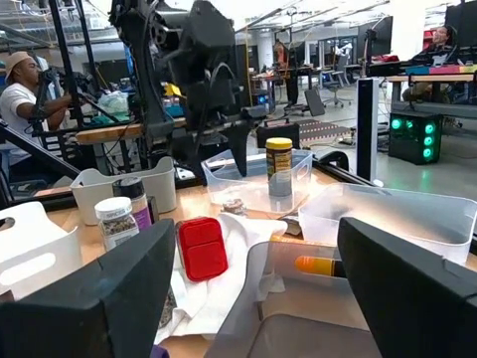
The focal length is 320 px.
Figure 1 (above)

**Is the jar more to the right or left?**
left

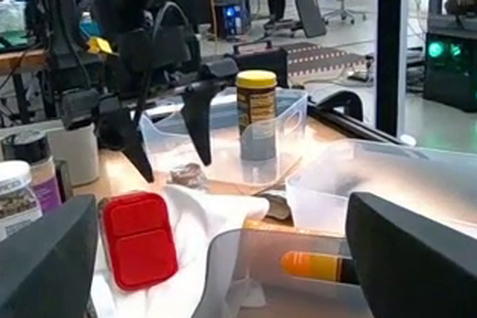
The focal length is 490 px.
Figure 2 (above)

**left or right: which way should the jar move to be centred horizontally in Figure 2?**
right

